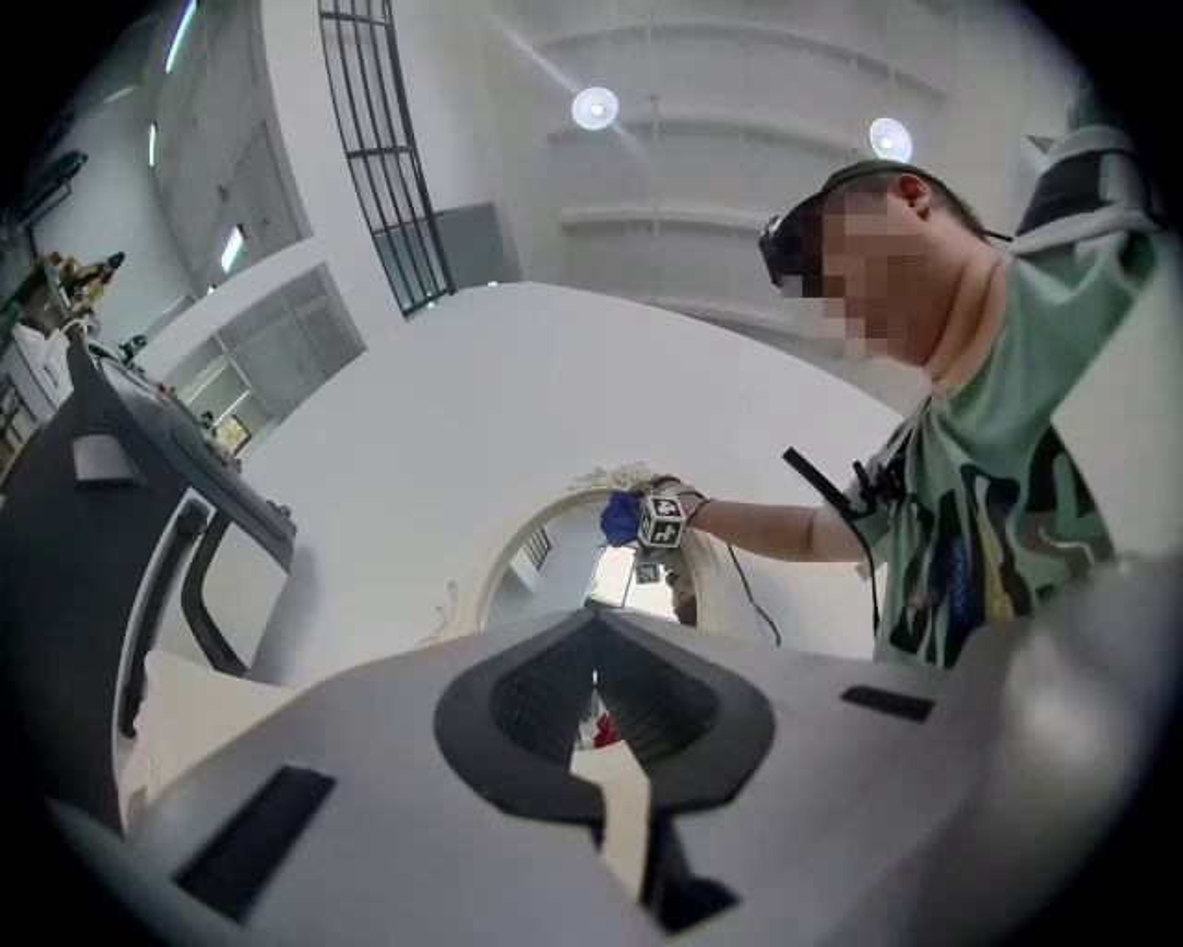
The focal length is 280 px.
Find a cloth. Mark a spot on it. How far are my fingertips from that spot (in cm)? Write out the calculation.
Where the fingertips would meet: pixel (608, 600), depth ≈ 11.0 cm
Cloth: pixel (618, 520), depth ≈ 63.5 cm
Forward = object depth - fingertip depth = 63.5 - 11.0 = 52.5 cm
Right of the fingertips ≈ 5.9 cm
Down from the fingertips ≈ 5.8 cm
Total distance = √(forward² + right² + down²) = √(52.5² + 5.9² + 5.8²) = 53.1 cm
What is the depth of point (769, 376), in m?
1.066
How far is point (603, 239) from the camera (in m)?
3.689
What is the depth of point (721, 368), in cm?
110.8
